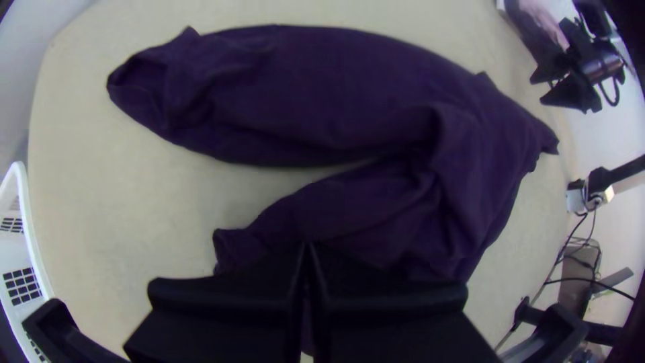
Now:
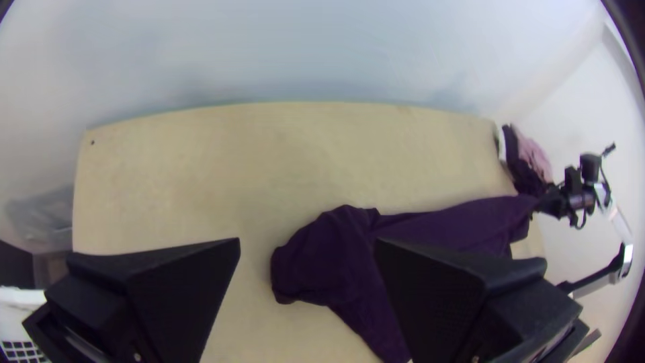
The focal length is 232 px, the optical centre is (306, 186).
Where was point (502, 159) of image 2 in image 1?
[501, 9]
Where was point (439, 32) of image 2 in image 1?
out of view
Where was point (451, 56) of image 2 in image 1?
out of view
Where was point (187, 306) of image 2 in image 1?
on the gripper
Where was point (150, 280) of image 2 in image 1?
on the gripper
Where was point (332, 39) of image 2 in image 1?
out of view
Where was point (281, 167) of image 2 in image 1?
out of view
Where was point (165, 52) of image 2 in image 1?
out of view
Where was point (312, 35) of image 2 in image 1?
out of view
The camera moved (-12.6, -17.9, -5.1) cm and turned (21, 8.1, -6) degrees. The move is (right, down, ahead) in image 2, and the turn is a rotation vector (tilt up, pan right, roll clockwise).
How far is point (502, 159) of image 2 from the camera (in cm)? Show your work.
In image 1: (501, 9)
Lens distortion: too large to triangulate
Estimated depth ≈ 53.4 cm
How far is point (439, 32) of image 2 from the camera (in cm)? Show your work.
In image 1: out of view, so can't triangulate
Estimated depth ≈ 32.7 cm
